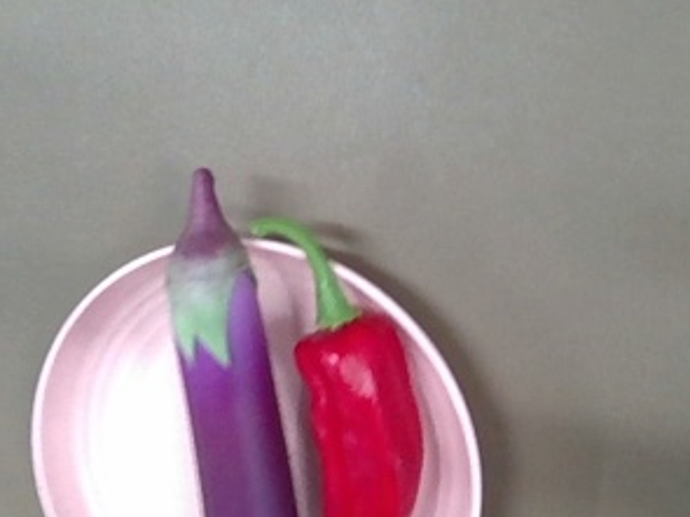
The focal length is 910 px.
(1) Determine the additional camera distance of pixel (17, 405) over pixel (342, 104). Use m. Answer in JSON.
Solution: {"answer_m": 0.060}
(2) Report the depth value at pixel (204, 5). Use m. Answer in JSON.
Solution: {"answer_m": 0.374}
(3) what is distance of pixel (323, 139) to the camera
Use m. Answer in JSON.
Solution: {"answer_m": 0.369}
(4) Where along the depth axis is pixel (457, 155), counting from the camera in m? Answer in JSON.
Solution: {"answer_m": 0.356}
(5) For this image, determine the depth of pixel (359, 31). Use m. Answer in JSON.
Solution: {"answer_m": 0.359}
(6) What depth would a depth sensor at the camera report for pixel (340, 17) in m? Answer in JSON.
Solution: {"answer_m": 0.361}
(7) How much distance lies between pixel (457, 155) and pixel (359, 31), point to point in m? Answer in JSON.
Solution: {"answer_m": 0.061}
